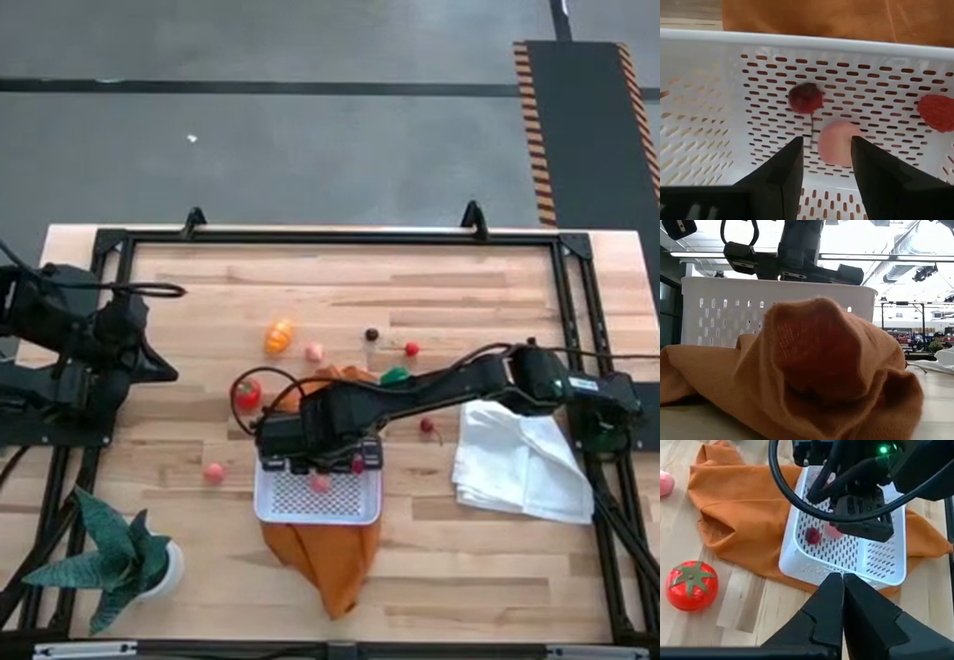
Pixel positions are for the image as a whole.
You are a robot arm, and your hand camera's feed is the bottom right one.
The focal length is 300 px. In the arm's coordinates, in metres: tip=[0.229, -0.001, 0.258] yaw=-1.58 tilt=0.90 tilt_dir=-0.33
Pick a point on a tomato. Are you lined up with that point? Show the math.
Tomato: pixel (691, 585)
Going straight down, the gripper lands at: (739, 659)
Offset right in the image: about -0.065 m
Offset up in the image: about 0.064 m
Image right, in the arm's axes = (cos(yaw), sin(yaw)) = (cos(-1.58), sin(-1.58)) = (-0.009, -1.000)
Image up, in the arm's axes = (-sin(yaw), cos(yaw)) = (1.000, -0.009)
Move = offset right * image right + offset up * image up = -0.065 * (-0.009, -1.000) + 0.064 * (1.000, -0.009) = (0.065, 0.064) m
New position = tip + move = (0.229, -0.001) + (0.065, 0.064) = (0.294, 0.063) m
Length of the move = sqrt(0.065^2 + 0.064^2) = 0.091 m
Lined up (within 0.02 m)? 0.091 >= 0.02, so no
